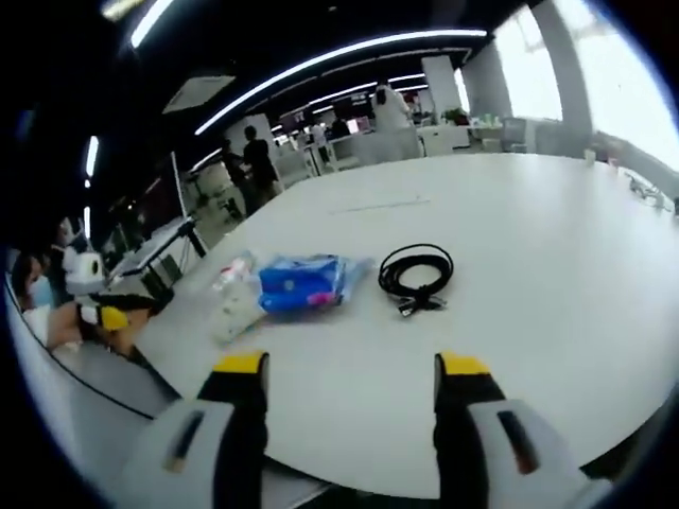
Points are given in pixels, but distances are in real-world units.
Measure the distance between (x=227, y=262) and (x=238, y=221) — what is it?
4.09 m

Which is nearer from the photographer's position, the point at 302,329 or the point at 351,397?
the point at 351,397

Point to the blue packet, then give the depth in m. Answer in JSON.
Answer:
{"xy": [302, 283], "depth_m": 0.329}

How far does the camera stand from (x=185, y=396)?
21.1cm

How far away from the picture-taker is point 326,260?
1.353ft

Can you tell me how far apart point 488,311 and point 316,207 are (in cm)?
62.6

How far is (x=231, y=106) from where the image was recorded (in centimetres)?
349.4

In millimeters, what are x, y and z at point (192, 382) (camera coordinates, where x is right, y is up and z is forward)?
(-235, -189, 234)

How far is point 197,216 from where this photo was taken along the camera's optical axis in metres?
4.60

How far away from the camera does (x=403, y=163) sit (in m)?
0.98

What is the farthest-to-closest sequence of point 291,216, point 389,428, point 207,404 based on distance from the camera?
1. point 291,216
2. point 389,428
3. point 207,404

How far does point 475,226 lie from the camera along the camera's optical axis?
0.38 metres

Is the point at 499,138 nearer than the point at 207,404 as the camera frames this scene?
No

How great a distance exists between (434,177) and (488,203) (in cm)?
29.0

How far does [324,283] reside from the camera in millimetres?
310

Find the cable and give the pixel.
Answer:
[416, 276]

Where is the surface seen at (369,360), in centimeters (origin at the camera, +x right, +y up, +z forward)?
(2.4, -11.3, 22.5)

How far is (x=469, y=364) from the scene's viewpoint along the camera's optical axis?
8.7cm

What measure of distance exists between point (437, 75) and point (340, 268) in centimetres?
590.7
